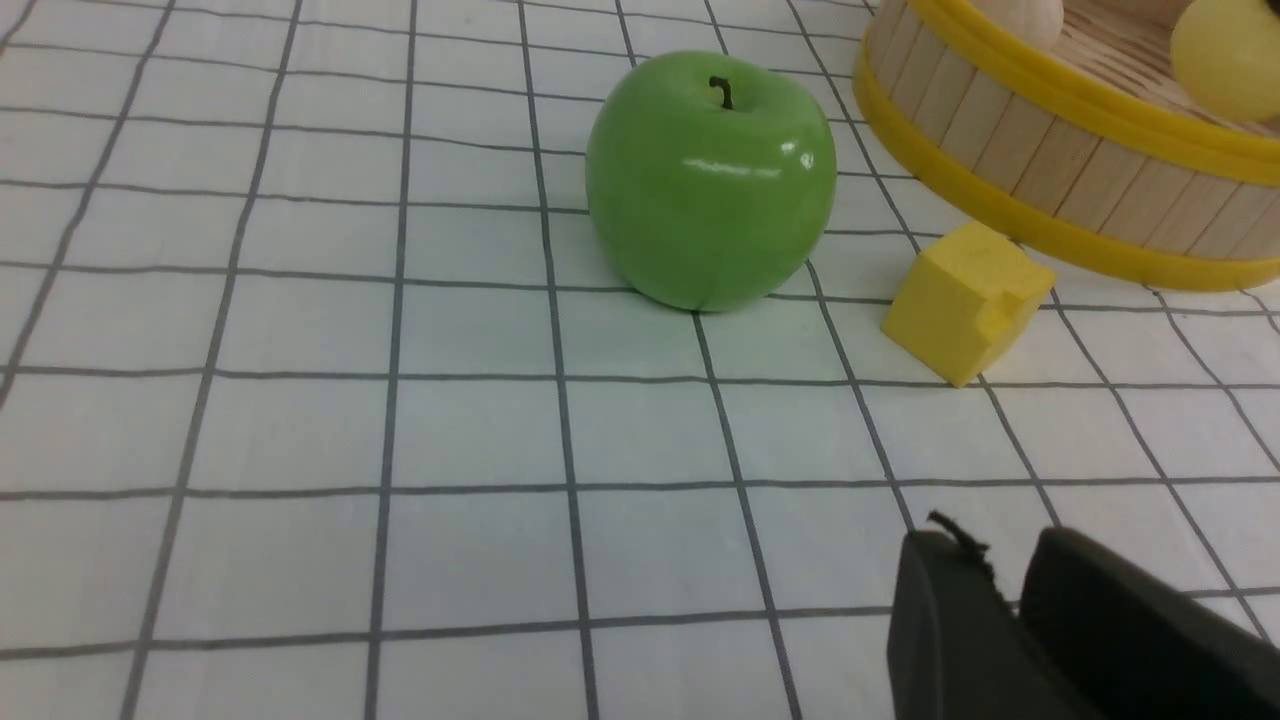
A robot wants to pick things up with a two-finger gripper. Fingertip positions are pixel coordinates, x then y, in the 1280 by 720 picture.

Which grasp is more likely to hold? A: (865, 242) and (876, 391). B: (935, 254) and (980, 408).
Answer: B

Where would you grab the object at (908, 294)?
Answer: [[851, 331], [1047, 316]]

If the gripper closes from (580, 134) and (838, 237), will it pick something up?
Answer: Yes

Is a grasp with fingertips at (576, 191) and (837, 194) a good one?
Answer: Yes

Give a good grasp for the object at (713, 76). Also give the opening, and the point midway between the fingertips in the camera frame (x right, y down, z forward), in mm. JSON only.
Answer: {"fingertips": [[583, 131], [838, 236]], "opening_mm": 90, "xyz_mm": [20, -61, 291]}

